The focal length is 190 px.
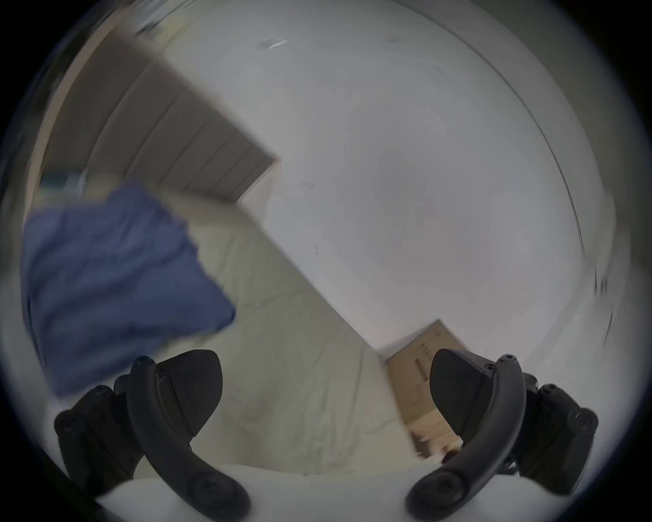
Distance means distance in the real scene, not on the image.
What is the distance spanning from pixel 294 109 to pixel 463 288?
5.505ft

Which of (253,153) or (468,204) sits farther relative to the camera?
(468,204)

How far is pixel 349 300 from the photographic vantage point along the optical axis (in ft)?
3.948

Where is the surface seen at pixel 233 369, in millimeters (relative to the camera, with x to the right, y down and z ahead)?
(-206, 238, 354)

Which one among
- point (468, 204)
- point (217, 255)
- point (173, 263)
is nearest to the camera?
point (173, 263)

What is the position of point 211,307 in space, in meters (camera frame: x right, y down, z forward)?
(-0.289, 0.114, 0.422)

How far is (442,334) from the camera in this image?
1.038 meters

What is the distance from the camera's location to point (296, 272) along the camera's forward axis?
44.01 inches

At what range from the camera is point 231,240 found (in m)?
0.752

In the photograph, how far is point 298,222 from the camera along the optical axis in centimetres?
115.9

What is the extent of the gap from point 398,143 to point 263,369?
1322 millimetres

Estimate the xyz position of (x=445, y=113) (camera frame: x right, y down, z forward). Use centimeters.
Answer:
(84.3, -104.7, 92.3)

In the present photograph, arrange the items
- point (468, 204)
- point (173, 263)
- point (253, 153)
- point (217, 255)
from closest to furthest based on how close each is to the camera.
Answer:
point (173, 263) → point (217, 255) → point (253, 153) → point (468, 204)

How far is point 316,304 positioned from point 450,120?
1.534 m

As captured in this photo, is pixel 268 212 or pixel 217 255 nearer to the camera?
pixel 217 255

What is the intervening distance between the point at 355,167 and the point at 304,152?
0.335 metres

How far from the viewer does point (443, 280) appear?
112.1cm

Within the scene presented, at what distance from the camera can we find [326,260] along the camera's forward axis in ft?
3.866

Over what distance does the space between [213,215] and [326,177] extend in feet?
2.237

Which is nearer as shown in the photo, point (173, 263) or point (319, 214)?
point (173, 263)

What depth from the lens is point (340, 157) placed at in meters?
1.068

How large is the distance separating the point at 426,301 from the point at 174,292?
1.302 meters

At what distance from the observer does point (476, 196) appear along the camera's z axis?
1002mm
